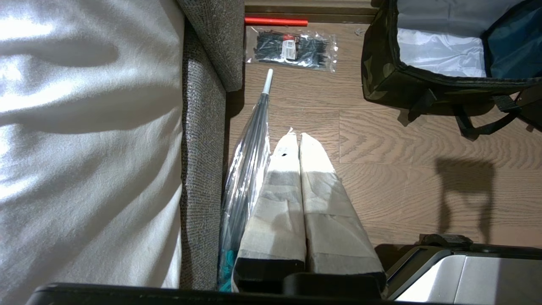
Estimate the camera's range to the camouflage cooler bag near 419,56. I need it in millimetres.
683

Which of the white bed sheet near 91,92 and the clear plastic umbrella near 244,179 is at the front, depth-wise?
white bed sheet

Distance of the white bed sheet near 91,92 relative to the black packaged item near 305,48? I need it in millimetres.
615

